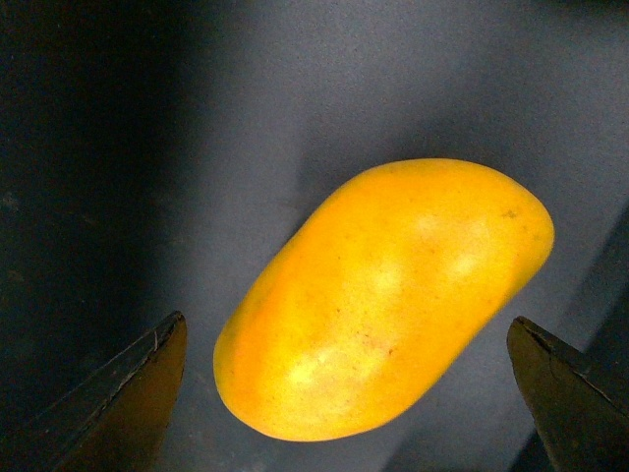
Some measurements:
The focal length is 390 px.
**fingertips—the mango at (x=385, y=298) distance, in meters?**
0.013 meters

